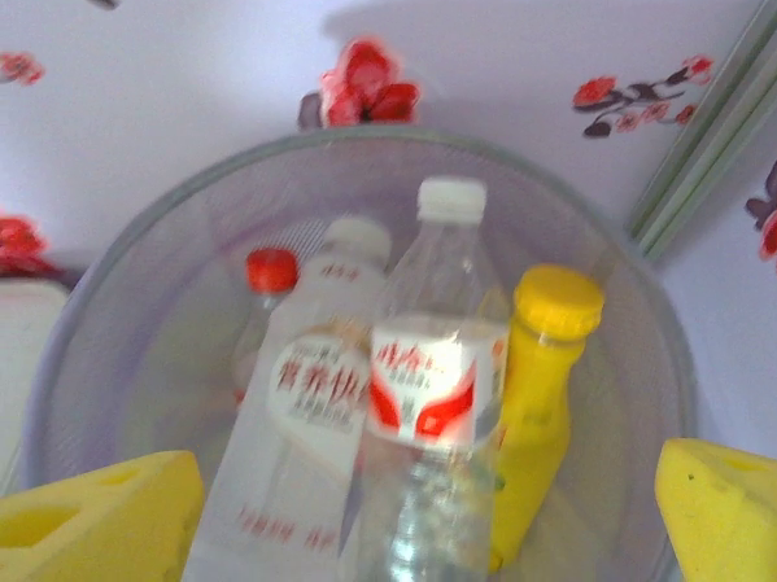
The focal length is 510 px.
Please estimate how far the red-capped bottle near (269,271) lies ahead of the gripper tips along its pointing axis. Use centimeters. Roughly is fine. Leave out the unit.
20
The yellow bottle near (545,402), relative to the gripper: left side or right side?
right
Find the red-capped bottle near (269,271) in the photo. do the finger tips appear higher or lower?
Lower
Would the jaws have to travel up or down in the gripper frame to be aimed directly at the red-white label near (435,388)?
down
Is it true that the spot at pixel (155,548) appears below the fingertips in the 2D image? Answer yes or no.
Yes
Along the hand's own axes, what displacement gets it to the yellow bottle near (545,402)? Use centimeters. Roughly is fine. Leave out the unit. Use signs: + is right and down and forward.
[6, 9, 13]
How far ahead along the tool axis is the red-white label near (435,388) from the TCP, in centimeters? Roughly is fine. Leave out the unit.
11
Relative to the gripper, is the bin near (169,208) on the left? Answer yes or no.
Yes
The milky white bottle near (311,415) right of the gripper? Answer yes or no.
No
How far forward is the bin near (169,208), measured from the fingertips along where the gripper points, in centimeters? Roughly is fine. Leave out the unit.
16
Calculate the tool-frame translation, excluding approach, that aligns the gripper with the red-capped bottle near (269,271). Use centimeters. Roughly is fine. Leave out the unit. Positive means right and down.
[-9, 5]
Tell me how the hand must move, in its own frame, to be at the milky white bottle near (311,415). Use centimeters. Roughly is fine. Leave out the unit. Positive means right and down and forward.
[-5, 9, 11]
